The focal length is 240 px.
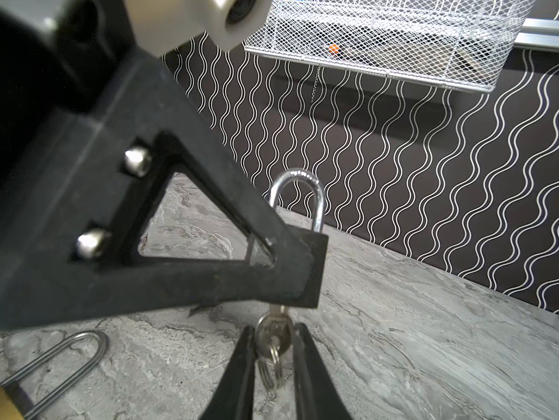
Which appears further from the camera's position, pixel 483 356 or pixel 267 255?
pixel 483 356

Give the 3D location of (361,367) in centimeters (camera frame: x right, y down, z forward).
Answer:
(9.8, 17.6, 28.8)

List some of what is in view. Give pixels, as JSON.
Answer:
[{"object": "key ring", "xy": [270, 371]}]

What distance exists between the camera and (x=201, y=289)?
6.7 cm

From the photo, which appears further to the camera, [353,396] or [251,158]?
[251,158]

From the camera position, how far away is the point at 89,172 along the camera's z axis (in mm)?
52

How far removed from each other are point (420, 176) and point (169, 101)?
0.549m

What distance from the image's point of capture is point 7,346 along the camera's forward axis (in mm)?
232

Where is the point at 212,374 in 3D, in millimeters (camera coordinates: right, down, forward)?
(-71, 162, 250)

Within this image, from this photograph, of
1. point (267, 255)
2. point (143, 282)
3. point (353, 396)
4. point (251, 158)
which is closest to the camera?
point (143, 282)

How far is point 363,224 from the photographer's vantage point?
577mm

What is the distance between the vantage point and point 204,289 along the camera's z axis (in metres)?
0.068

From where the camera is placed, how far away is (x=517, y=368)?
33.0cm

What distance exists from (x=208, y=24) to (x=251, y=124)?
21.50 inches

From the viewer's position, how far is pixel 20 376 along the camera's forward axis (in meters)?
0.213

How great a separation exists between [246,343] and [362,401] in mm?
250

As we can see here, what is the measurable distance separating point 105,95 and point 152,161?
17 millimetres

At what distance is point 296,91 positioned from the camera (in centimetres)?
55.0
